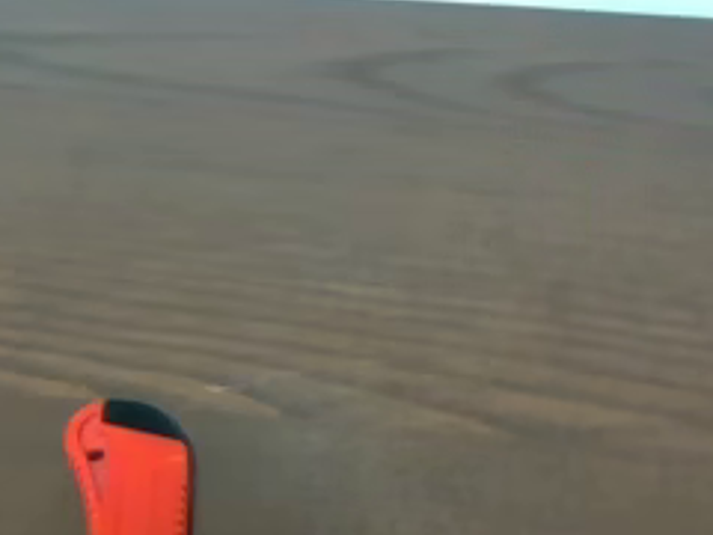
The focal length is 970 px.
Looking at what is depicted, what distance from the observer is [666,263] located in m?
0.391

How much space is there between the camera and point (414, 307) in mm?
361

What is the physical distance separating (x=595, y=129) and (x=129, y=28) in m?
0.258

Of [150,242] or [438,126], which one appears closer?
[150,242]

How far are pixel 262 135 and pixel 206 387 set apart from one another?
0.168 meters

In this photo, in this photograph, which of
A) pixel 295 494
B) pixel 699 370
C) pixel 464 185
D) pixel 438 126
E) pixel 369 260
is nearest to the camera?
pixel 295 494

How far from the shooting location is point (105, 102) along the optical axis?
1.561ft

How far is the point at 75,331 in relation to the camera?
0.341 metres

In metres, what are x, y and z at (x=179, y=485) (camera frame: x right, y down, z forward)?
(-0.050, 0.062, 0.268)

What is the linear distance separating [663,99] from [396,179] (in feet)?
0.527

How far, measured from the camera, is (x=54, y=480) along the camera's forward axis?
0.941ft

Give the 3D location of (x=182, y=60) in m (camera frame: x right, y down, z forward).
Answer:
(-0.092, -0.108, 0.513)

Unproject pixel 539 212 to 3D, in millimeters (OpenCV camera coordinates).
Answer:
(76, -23, 416)

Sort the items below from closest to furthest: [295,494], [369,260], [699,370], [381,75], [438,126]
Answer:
[295,494], [699,370], [369,260], [438,126], [381,75]

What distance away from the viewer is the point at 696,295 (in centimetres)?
37.6

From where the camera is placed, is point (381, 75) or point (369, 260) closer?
point (369, 260)

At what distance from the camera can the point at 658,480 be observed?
0.301 m

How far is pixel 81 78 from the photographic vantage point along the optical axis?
494 mm

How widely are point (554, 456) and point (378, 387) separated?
0.062m

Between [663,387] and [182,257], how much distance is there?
0.185 m

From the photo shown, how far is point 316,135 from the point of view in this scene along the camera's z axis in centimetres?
45.7

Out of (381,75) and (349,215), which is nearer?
(349,215)

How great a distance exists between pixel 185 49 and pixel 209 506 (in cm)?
30.9
